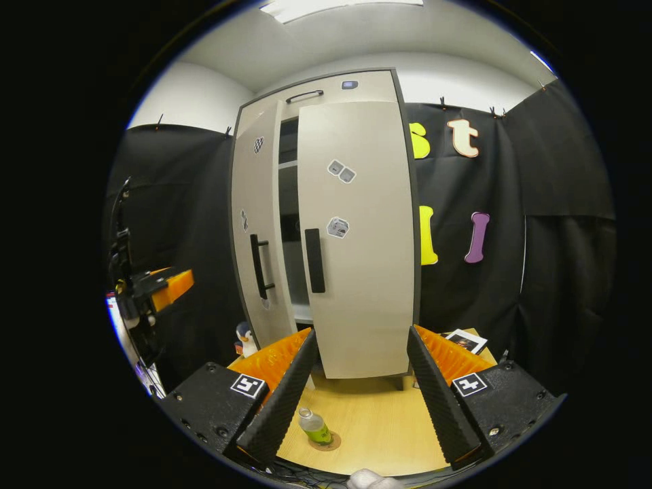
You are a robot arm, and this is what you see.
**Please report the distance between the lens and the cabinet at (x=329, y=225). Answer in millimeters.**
408 millimeters from the camera.

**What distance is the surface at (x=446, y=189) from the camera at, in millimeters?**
The depth is 776 millimeters.

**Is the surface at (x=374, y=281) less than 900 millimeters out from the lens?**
Yes

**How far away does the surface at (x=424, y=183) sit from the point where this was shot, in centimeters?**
Close to 80.6 centimeters.

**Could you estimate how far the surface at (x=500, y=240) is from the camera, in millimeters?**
Somewhere near 721 millimeters.

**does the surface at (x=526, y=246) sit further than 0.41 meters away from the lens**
Yes

